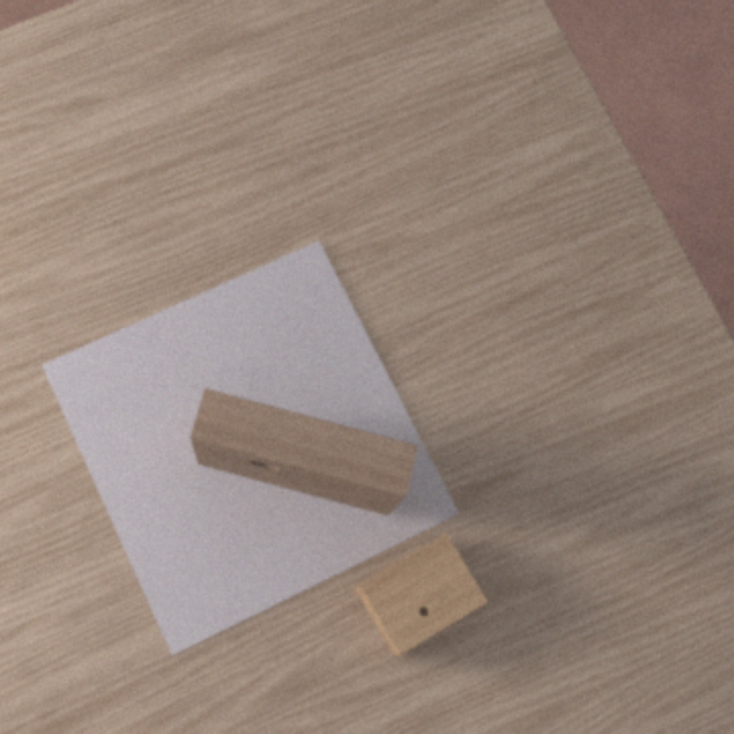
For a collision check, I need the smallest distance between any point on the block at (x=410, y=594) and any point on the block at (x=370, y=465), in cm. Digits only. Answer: 3.6
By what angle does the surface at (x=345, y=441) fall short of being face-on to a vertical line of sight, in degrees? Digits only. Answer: 0
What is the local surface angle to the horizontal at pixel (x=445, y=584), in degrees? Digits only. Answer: 0
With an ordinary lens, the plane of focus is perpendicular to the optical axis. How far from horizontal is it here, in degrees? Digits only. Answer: 15
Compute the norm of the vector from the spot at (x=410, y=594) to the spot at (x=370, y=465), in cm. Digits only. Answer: 12.6
